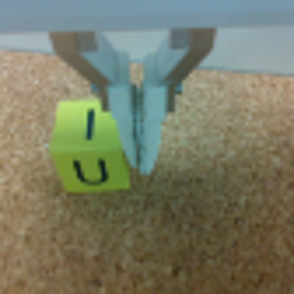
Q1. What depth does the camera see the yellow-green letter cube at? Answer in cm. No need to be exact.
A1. 17

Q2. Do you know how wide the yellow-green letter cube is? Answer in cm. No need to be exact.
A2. 3

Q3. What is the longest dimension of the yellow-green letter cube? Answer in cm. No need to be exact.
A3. 5

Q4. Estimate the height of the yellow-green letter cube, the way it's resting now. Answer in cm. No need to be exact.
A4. 4

